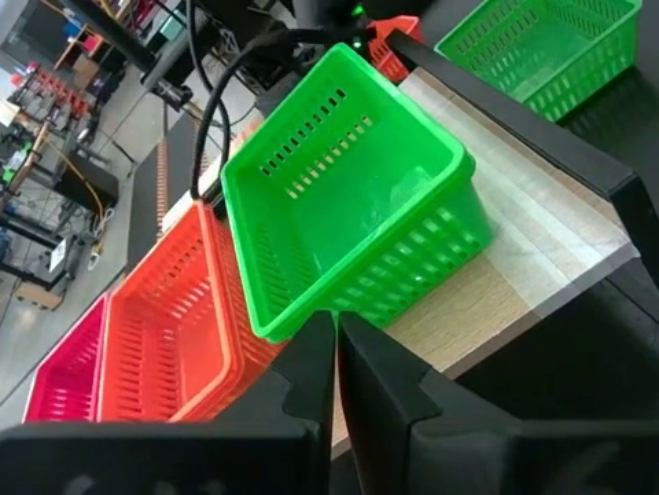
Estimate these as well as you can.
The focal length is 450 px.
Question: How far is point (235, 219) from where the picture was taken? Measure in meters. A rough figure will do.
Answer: About 0.25 m from the camera.

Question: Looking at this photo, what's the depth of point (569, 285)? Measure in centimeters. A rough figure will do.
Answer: Approximately 19 cm.

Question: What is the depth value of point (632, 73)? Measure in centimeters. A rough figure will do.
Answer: 39 cm or so.

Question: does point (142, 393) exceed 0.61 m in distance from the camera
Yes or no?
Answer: no

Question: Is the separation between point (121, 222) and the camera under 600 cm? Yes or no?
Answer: yes

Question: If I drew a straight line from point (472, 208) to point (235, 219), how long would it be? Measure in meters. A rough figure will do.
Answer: roughly 0.13 m

